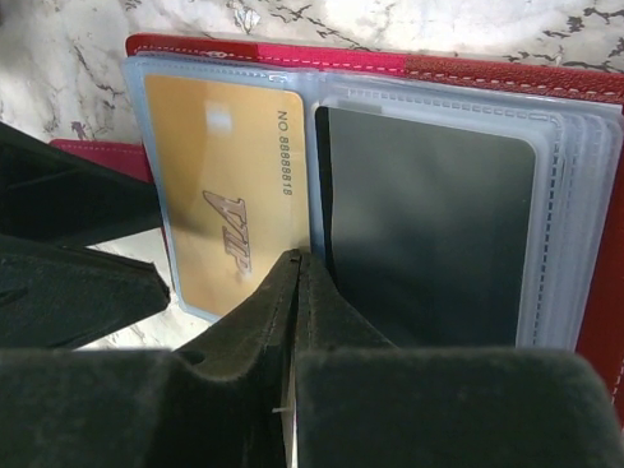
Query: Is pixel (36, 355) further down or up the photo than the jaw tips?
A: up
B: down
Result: B
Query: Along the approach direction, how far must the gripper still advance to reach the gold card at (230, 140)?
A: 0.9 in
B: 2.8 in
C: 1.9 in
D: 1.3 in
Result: A
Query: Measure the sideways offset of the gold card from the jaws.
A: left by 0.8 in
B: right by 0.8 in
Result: A
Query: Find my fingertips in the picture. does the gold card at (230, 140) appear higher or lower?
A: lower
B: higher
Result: B
